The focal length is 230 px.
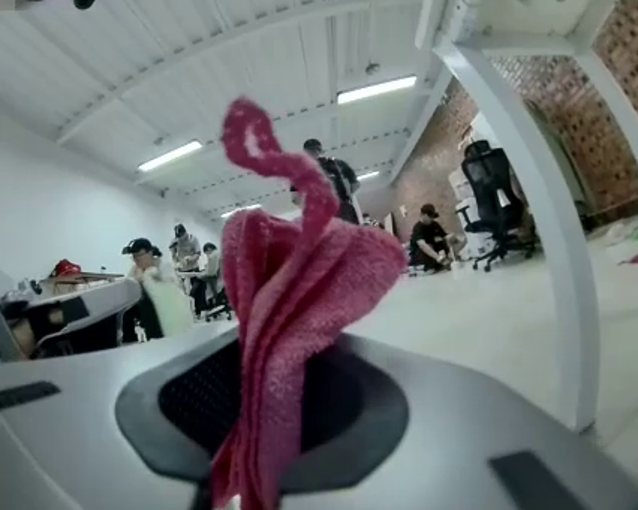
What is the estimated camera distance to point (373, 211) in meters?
6.540

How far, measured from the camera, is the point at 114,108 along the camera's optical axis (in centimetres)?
173.1

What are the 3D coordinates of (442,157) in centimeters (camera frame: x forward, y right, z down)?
(366.3, 225.6, -160.4)

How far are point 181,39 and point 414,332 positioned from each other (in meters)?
3.188

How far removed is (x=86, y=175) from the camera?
2.163m

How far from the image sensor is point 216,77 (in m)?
2.004

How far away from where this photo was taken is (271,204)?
589.2 cm

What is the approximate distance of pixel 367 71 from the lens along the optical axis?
7.345ft

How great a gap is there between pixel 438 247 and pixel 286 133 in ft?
10.096

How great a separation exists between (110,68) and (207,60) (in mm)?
1167

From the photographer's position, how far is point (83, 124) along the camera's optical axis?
1.576m

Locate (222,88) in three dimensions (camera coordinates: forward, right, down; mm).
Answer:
(2218, -1175, -2138)

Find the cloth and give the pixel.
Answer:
[297,293]

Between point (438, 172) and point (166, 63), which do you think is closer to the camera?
point (166, 63)

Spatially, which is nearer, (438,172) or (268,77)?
(268,77)

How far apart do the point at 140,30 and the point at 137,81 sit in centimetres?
61.9

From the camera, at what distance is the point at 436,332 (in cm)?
110.0

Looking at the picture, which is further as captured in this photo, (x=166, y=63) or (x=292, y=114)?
(x=292, y=114)
